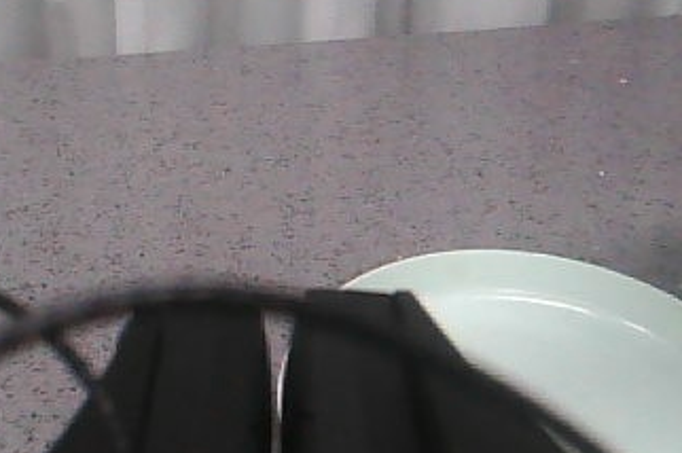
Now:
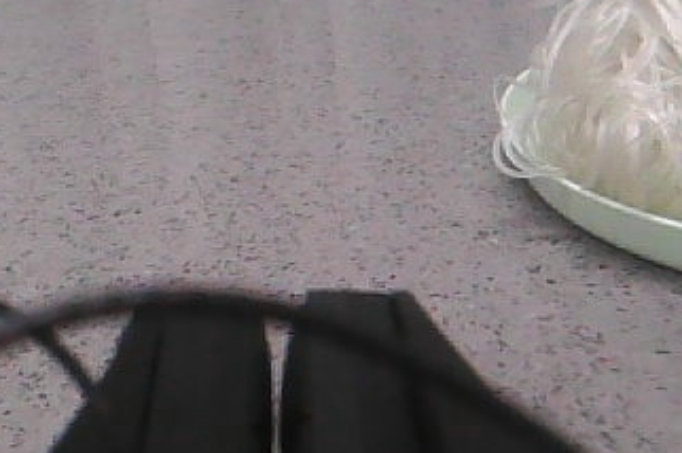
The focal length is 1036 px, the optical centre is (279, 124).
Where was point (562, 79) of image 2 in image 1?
hidden
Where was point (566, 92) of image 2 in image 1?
hidden
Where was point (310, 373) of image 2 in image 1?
on the gripper
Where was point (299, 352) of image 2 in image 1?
on the gripper
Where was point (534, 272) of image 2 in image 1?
out of view
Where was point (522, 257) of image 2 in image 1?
out of view
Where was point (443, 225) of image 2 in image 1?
out of view
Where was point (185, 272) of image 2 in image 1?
out of view
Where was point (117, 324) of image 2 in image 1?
on the gripper
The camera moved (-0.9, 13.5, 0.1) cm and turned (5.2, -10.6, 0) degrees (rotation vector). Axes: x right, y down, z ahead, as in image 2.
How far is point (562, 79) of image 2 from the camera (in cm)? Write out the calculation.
Match in image 1: hidden, so can't triangulate
Depth ≈ 30.8 cm
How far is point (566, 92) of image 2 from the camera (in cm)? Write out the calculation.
Match in image 1: hidden, so can't triangulate
Depth ≈ 30.7 cm
